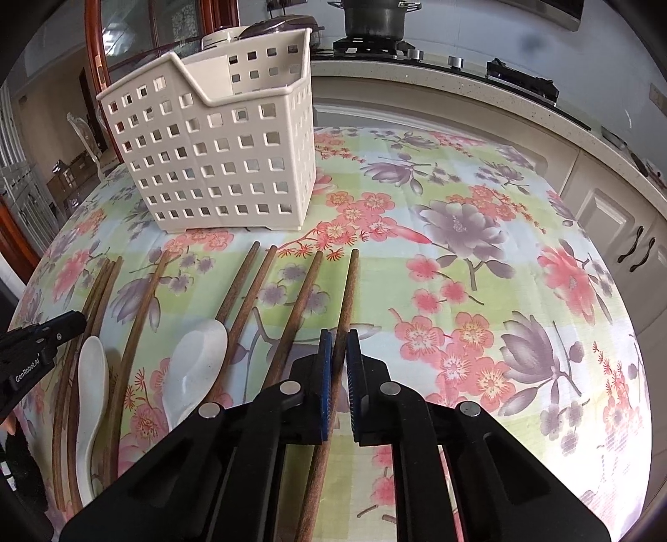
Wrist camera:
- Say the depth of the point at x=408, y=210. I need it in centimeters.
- 21.1cm
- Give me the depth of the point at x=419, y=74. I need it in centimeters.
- 37.7cm
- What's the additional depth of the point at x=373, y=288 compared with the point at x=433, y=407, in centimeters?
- 8.7cm
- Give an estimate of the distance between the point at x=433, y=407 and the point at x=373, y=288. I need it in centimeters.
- 9.5cm
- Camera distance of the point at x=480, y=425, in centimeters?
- 5.7cm
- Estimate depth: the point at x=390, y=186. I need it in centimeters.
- 23.4cm
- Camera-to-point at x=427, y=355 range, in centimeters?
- 13.1cm
